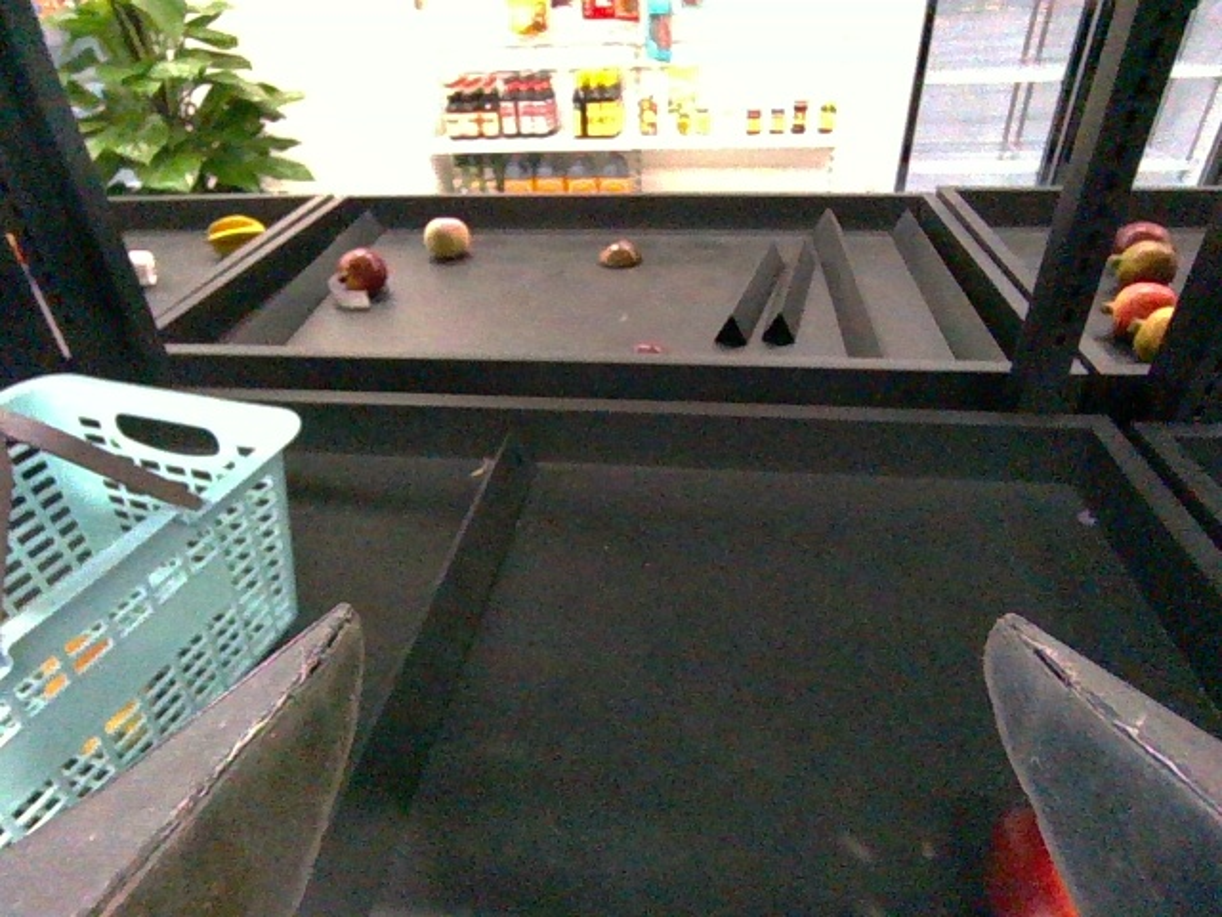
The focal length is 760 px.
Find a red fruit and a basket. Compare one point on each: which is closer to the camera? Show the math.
Red fruit: pixel (363, 268), depth ≈ 126.5 cm
Basket: pixel (125, 660), depth ≈ 45.2 cm
Comparison: 45.2 < 126.5
Closer: basket
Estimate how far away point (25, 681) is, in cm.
38.1
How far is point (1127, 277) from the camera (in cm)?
116.5
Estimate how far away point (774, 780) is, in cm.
52.1
